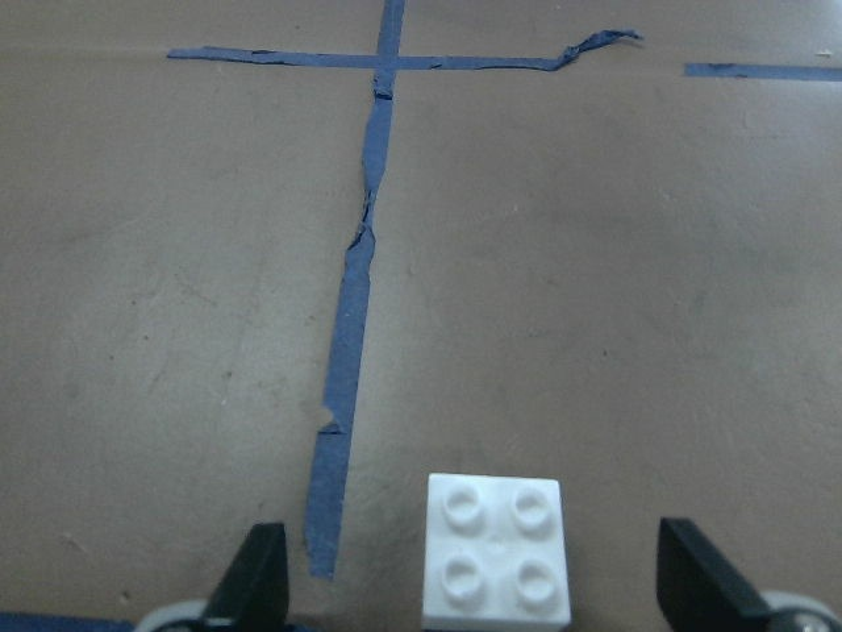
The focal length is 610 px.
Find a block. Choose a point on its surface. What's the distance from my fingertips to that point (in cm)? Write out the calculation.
Where the fingertips would meet: pixel (470, 540), depth ≈ 16.0 cm
Block: pixel (495, 565), depth ≈ 13.5 cm
Ahead = object depth - fingertip depth = 13.5 - 16.0 = -2.5 cm
Right of the fingertips ≈ 0.4 cm
Down from the fingertips ≈ -0.4 cm
Total distance = √(ahead² + right² + down²) = √((-2.5)² + 0.4² + (-0.4)²) = 2.6 cm
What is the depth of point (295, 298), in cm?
20.3
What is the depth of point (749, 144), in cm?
24.6
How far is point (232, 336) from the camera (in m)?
0.194
